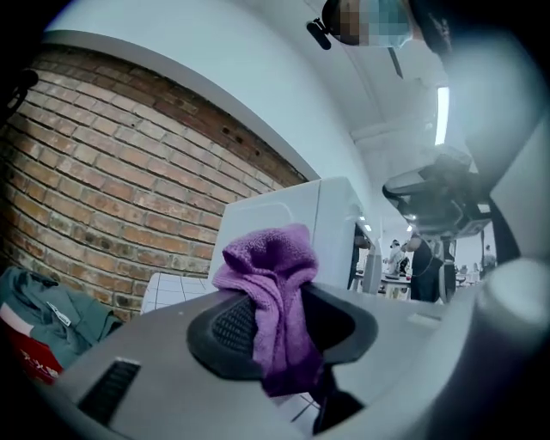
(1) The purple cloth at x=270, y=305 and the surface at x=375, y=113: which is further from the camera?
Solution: surface at x=375, y=113
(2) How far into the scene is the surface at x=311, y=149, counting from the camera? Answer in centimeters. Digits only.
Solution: 76.2
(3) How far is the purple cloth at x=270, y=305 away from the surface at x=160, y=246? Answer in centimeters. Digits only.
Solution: 46.2
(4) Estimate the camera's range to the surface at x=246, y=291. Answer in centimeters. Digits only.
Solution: 8.3
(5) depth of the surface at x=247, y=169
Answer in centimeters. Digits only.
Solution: 59.6
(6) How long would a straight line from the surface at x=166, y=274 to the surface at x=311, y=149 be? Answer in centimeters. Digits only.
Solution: 96.1
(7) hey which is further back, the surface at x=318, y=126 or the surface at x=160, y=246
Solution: surface at x=318, y=126
